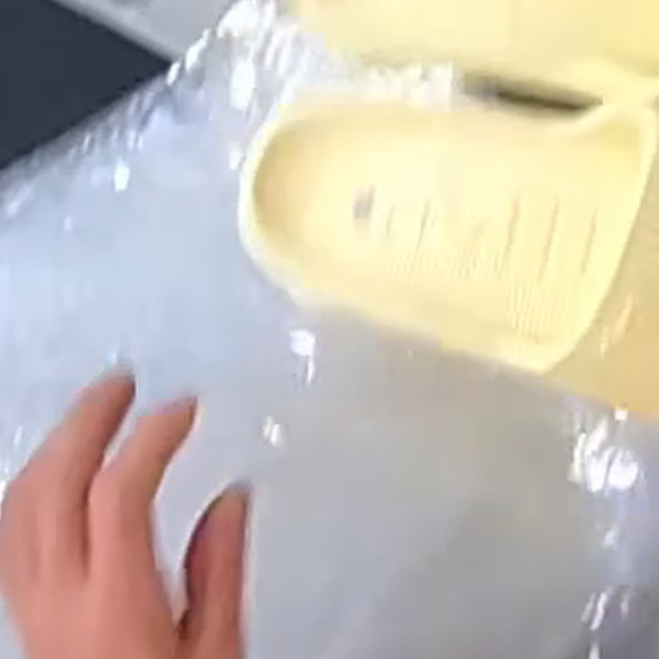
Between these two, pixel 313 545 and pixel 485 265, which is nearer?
pixel 485 265

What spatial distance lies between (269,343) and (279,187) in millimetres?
139

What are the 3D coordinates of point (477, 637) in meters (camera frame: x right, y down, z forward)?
(0.066, 0.137, 0.575)

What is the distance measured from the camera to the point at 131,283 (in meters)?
0.62

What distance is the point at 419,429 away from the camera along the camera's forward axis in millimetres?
596

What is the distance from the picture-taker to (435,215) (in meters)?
0.47

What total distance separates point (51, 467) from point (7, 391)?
8.69 inches

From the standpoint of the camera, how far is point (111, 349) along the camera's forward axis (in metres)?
0.62

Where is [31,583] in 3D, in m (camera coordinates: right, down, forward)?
(-0.091, 0.078, 0.410)

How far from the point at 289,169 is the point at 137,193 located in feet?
0.55

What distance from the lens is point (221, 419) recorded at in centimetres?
60.6

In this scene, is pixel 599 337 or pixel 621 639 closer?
pixel 599 337

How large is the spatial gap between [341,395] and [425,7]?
0.20 m

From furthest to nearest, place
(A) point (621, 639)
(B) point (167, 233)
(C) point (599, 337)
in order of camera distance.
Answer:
1. (B) point (167, 233)
2. (A) point (621, 639)
3. (C) point (599, 337)

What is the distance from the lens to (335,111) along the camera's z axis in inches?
18.53

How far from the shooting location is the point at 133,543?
38.8 cm

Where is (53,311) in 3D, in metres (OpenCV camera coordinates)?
(-0.128, -0.009, 0.620)

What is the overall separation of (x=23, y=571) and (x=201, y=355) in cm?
21.2

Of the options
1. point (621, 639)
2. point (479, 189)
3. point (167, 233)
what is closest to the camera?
point (479, 189)

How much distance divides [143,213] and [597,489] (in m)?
0.25

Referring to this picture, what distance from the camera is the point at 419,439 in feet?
1.96

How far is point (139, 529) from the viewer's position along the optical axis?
389 mm
